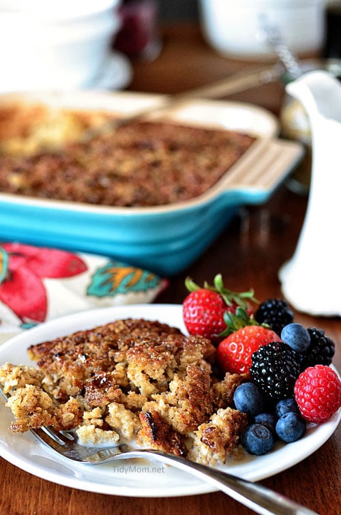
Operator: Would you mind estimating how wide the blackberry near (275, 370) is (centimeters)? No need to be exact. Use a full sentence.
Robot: A grasp on the blackberry near (275, 370) requires a jaw opening of about 3 centimeters.
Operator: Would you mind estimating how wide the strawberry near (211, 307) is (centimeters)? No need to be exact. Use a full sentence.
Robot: A grasp on the strawberry near (211, 307) requires a jaw opening of about 4 centimeters.
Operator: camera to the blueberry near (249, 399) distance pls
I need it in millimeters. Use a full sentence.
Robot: The blueberry near (249, 399) lies at roughly 560 millimeters from the camera.
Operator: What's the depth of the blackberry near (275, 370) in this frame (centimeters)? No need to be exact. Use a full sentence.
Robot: Measured from the camera, the blackberry near (275, 370) is 57 centimeters away.
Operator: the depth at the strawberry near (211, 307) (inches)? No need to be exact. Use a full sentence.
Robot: The strawberry near (211, 307) is at a depth of 24 inches.
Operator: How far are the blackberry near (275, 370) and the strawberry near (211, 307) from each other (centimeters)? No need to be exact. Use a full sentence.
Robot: Taking depth into account, the blackberry near (275, 370) and the strawberry near (211, 307) are 7 centimeters apart.
